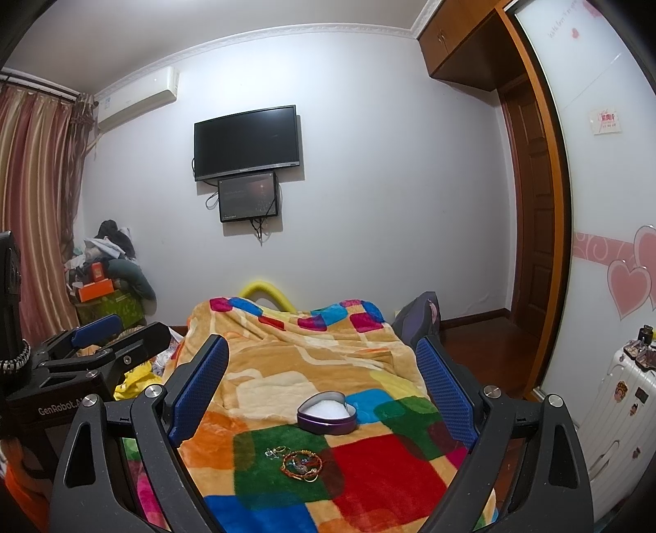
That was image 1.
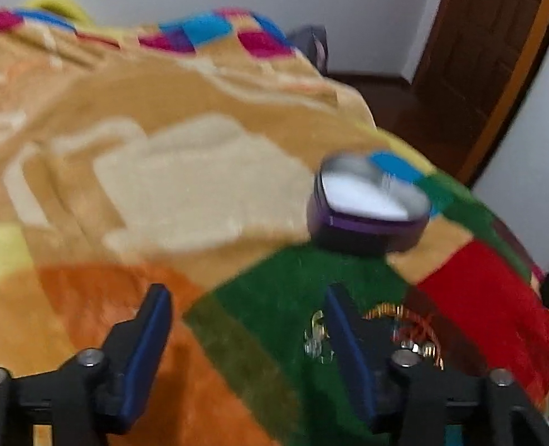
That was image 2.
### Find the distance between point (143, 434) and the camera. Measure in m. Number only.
0.11

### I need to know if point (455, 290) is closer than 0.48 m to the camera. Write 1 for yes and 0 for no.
1

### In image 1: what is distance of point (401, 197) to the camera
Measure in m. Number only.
1.62

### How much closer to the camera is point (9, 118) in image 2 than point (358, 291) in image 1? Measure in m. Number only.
1.41

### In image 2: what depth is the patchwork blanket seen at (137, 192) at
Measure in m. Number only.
0.26

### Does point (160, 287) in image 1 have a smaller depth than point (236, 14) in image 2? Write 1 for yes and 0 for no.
0

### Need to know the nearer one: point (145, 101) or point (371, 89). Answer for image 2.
point (145, 101)

